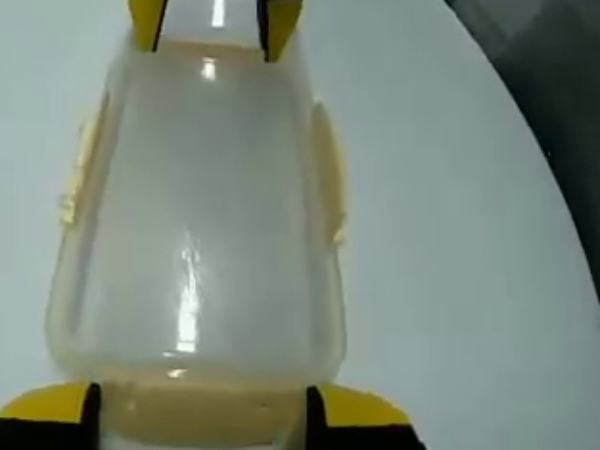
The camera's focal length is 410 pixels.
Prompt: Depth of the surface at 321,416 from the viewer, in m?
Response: Approximately 0.096 m.

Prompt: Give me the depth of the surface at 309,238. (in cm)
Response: 17.7 cm or so.

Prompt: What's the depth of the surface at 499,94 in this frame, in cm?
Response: 30.0 cm, roughly.

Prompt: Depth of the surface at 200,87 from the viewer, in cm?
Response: Close to 21.0 cm.

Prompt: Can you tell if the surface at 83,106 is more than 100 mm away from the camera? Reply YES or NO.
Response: YES.

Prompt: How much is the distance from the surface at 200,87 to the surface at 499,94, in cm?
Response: Close to 24.6 cm.

